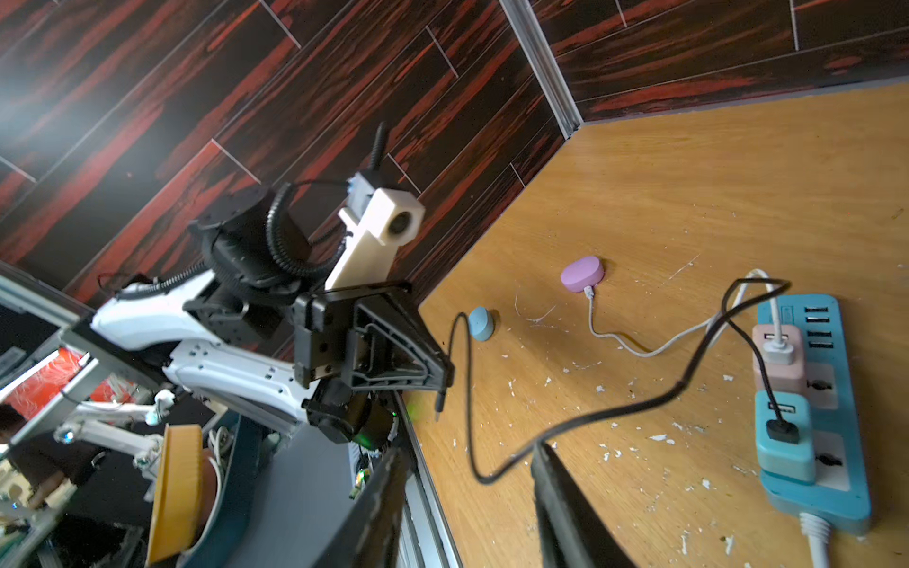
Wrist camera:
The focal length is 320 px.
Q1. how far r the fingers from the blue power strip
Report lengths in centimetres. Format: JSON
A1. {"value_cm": 26.3}

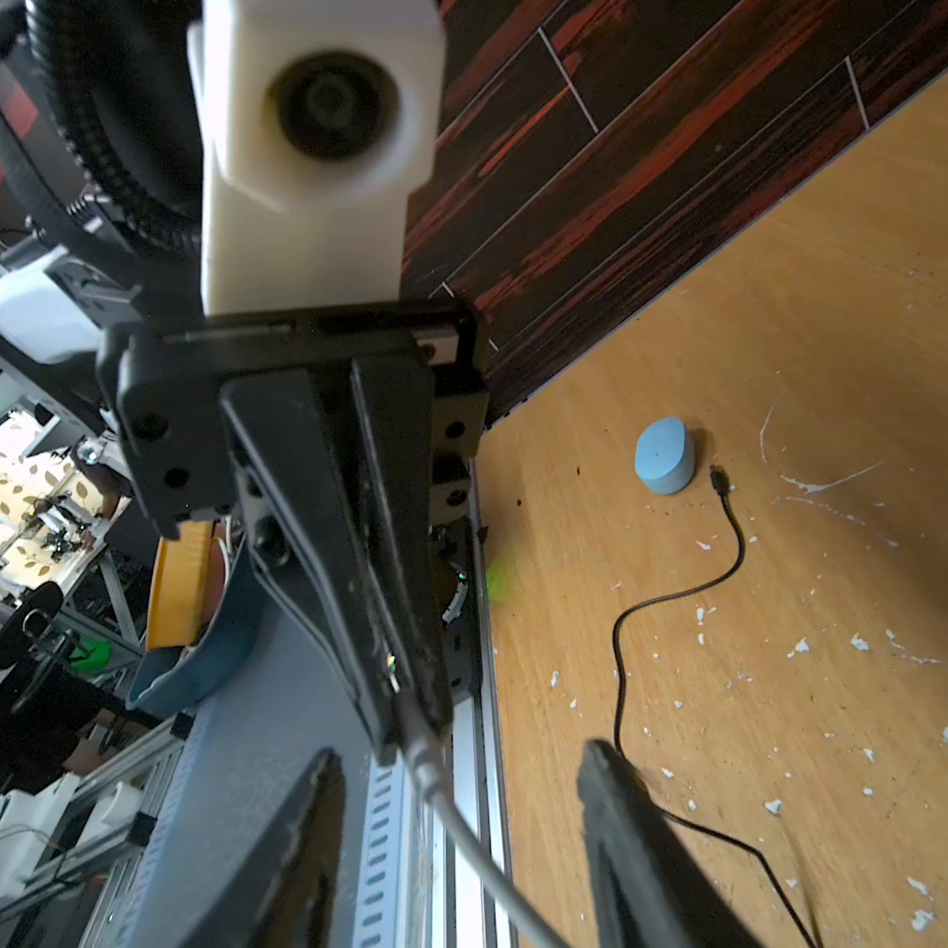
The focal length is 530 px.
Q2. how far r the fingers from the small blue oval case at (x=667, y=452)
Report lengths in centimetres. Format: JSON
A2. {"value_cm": 35.3}

